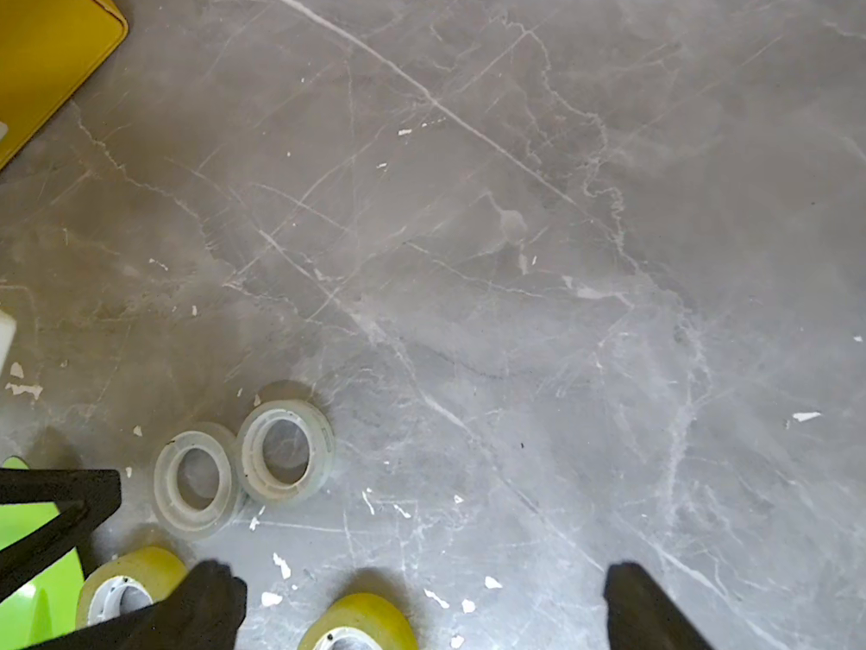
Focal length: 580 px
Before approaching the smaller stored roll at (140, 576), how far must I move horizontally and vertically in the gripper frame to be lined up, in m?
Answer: left by 0.117 m, down by 0.138 m
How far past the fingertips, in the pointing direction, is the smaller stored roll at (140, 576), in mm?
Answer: 104 mm
